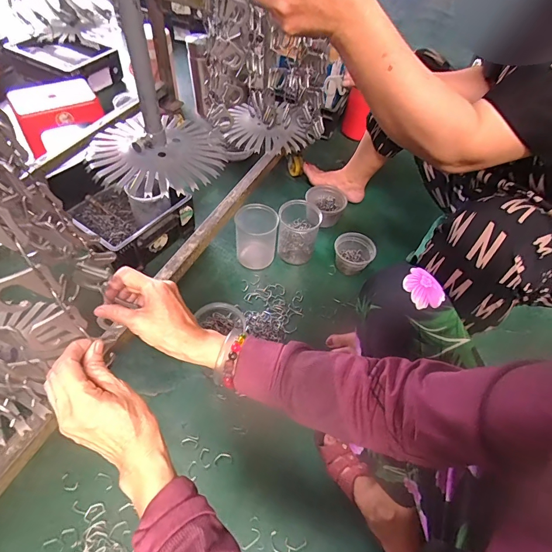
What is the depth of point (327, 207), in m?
1.016
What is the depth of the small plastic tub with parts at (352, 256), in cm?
93.8
